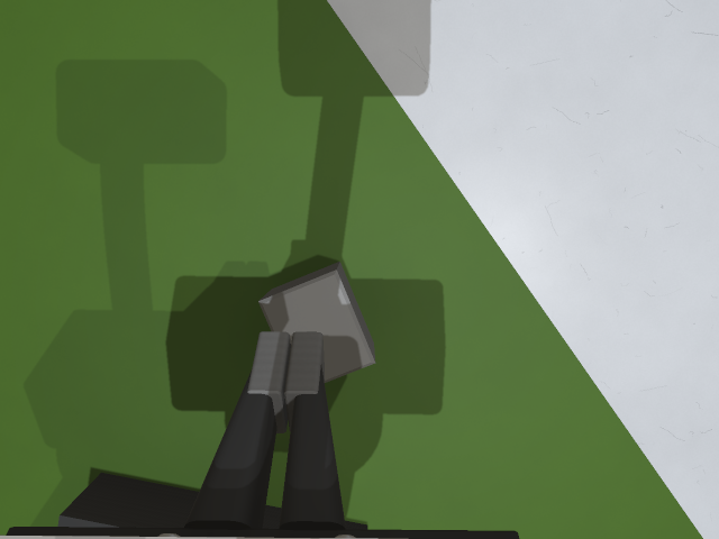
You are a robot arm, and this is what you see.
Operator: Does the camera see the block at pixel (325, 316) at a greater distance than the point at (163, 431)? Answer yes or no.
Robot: No.
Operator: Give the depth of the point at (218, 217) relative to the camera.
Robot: 24.0 cm.
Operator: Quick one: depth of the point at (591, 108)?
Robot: 23.4 cm.
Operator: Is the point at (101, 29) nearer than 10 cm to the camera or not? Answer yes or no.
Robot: No.
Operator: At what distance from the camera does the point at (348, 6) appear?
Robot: 23.0 cm.
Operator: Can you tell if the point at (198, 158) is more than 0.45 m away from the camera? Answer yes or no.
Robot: No.
